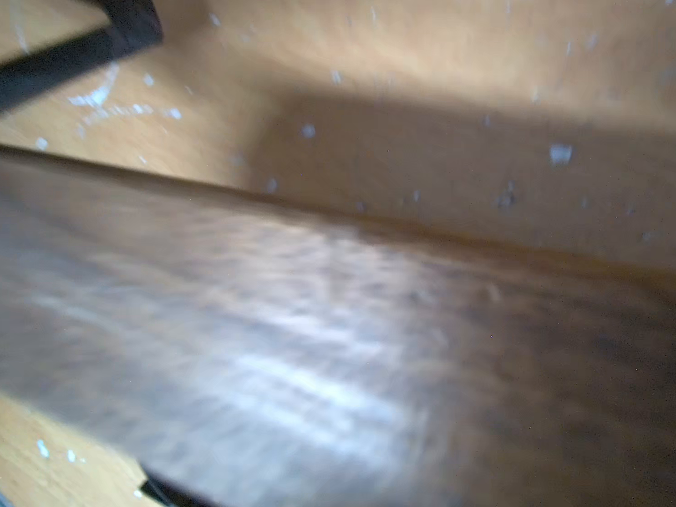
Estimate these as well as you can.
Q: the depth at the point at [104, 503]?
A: 20.0 centimeters
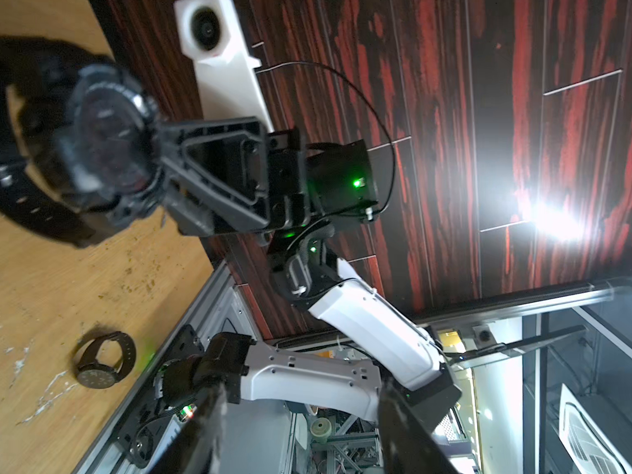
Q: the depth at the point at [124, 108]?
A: 9.2 centimeters
